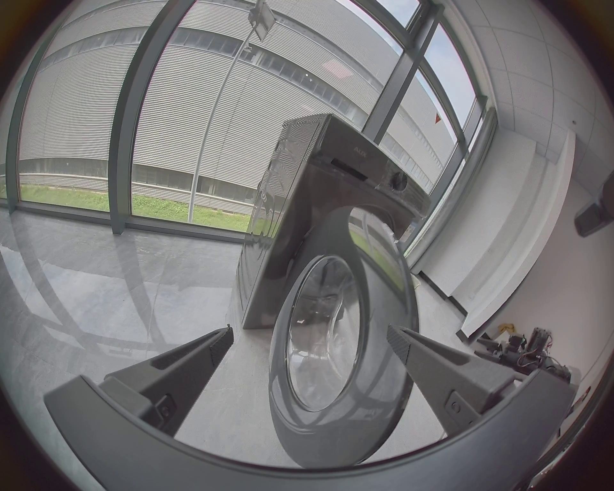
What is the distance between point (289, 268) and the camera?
19.66 inches

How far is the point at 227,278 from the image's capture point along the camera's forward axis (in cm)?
86.2

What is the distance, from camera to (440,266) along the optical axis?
2.075 meters

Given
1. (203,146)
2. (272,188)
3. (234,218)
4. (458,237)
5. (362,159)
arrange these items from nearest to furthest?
(362,159) → (272,188) → (203,146) → (234,218) → (458,237)

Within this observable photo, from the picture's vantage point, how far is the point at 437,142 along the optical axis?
130.1 cm

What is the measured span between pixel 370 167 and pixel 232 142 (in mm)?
842

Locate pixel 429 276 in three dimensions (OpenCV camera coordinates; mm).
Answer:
(1950, 497, 2226)

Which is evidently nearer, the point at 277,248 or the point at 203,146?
the point at 277,248

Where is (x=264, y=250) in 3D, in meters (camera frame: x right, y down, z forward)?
(-0.124, 0.017, 0.484)

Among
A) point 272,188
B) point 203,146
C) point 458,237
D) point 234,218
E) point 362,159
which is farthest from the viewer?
point 458,237

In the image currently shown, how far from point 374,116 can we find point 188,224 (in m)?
1.544

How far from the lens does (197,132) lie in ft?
2.323

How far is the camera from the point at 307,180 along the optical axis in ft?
1.184

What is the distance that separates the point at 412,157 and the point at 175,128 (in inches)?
73.29

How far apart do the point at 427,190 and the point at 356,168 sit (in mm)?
2022

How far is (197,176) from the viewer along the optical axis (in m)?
0.855

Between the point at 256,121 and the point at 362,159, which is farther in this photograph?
the point at 256,121

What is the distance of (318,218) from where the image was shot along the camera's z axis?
0.438 metres

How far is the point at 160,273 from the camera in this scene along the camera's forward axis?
66.1 cm

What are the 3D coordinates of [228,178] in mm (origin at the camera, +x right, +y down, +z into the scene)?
(-494, -416, 944)

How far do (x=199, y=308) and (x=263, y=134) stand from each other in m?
1.003

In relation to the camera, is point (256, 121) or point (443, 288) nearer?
point (256, 121)

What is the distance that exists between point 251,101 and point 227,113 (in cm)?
15.1
